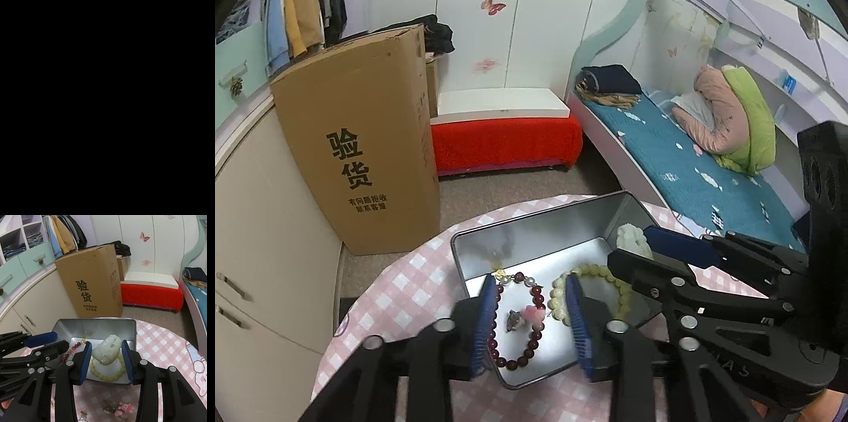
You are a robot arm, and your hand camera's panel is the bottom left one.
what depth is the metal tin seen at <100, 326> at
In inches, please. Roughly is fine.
7 inches.

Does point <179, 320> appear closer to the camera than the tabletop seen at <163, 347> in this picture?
No.

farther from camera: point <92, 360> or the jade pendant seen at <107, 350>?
Point <92, 360>.

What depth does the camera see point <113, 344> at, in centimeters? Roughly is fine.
12 centimeters.

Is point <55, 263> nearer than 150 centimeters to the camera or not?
Yes.

